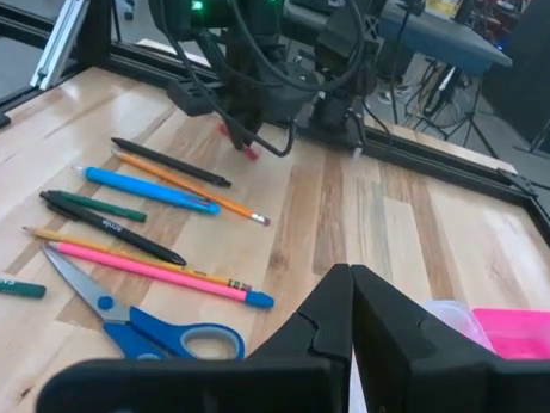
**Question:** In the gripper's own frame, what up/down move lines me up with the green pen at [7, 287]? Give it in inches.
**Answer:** In the gripper frame, the vertical correction needed to align with the green pen at [7, 287] is 3.4 in down.

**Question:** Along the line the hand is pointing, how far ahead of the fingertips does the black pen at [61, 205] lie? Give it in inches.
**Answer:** Approximately 8.7 in.

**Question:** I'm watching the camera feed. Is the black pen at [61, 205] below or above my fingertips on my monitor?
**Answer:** The black pen at [61, 205] appears above the fingertips in the picture.

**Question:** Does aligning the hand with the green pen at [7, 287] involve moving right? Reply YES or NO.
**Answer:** NO

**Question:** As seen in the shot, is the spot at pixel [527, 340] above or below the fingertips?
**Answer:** In the shot, the spot at pixel [527, 340] is below the fingertips.

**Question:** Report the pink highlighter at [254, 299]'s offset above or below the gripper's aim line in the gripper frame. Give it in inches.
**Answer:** Move 5.0 in down.

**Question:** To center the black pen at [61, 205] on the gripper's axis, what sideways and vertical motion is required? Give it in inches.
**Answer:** The gripper should go 9.0 in to the left and 2.3 in down.

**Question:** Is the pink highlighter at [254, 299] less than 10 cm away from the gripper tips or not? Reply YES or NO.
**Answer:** NO

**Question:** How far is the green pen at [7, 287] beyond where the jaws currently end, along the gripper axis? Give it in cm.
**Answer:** 13.6 cm ahead.

